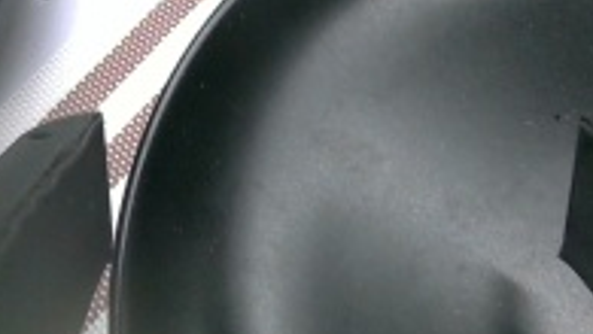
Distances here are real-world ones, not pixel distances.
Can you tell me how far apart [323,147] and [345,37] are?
0.029 metres

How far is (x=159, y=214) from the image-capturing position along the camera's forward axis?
14.8cm

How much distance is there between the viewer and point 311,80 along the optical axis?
165mm

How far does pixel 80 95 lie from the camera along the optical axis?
0.629 ft

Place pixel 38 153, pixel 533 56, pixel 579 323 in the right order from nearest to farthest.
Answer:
pixel 38 153 → pixel 579 323 → pixel 533 56

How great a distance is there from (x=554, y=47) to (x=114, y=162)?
119 mm

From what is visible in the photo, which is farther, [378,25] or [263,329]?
[378,25]

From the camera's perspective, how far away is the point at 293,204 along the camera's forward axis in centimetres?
15.7

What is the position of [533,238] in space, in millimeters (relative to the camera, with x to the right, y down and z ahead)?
(52, 15, 148)

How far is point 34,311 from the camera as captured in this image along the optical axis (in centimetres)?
7.5

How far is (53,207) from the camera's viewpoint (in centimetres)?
7.8

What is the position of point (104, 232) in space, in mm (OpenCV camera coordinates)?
(-28, 9, 96)

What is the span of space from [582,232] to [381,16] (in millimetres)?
87

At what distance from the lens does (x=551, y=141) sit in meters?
0.154

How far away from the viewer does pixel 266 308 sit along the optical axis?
14.9 centimetres

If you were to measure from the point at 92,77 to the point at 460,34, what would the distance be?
0.106 meters

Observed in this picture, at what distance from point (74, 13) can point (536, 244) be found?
0.150m

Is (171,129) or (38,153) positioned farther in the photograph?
(171,129)

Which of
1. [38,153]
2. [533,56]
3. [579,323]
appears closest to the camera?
[38,153]

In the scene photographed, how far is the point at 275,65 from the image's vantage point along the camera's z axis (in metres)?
0.164

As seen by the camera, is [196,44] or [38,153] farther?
[196,44]

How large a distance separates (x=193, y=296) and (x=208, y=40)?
0.060m

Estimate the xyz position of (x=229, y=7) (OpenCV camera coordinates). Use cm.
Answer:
(-1.7, -3.9, 16.0)
